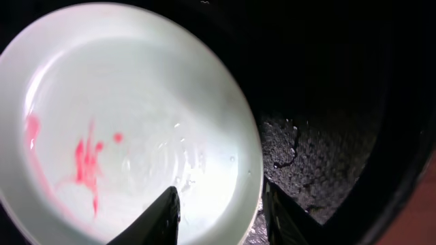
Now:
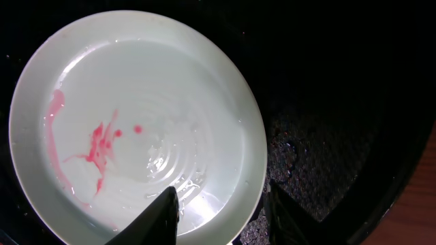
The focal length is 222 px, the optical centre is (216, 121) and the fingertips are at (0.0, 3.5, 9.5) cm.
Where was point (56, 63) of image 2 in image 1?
[17, 85]
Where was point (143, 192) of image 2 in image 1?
[141, 203]
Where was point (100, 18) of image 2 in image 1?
[45, 23]
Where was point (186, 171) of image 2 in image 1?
[179, 171]
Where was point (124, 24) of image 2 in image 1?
[76, 23]
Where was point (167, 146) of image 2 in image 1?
[152, 150]
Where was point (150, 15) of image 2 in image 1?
[103, 6]
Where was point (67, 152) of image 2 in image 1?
[56, 178]
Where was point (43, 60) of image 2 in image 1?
[2, 86]
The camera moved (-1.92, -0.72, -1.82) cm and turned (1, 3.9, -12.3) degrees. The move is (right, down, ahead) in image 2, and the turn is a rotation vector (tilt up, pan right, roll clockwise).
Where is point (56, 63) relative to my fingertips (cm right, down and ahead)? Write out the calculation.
Same point in image 1: (17, 85)
Lens distortion: small
Corrected for the turn = (17, 85) rotated by (-1, -3.9, 12.3) degrees = (2, 41)
Disparity in x = 2 - 56 = -54 px
Pixels from centre = 2 - 216 = -214 px
Depth = (focal length * move right - pixels from centre * move ahead) / disparity = (222 * (-1.92) - (-214) * (-1.82)) / (-54) = (-426.24 - 389.48) / (-54) = -815.72 / (-54) = 15.1 cm
Right of the camera = (x - centre x) * depth / focal length = (56 - 216) * 15.1 / 222 = -10.9 cm
Down from the camera = (y - centre y) * depth / focal length = (63 - 121) * 15.1 / 222 = -3.9 cm
Offset = (right, down, depth) - fingertips = (-10.9, -3.9, 15.1) - (0.0, 3.5, 9.5) = (-10.9, -7.4, 5.6) cm
Is that point where the fingertips would close? no
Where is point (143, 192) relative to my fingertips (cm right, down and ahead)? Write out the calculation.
Same point in image 1: (141, 203)
Lens distortion: small
Corrected for the turn = (141, 203) rotated by (-1, -3.9, 12.3) degrees = (106, 190)
Disparity in x = 106 - 143 = -37 px
Pixels from centre = 106 - 216 = -110 px
Depth = (focal length * move right - pixels from centre * move ahead) / disparity = (222 * (-1.92) - (-110) * (-1.82)) / (-37) = (-426.24 - 200.2) / (-37) = -626.44 / (-37) = 16.9 cm
Right of the camera = (x - centre x) * depth / focal length = (143 - 216) * 16.9 / 222 = -5.6 cm
Down from the camera = (y - centre y) * depth / focal length = (192 - 121) * 16.9 / 222 = 5.4 cm
Offset = (right, down, depth) - fingertips = (-5.6, 5.4, 16.9) - (0.0, 3.5, 9.5) = (-5.6, 1.9, 7.4) cm
Is that point where the fingertips would close? no
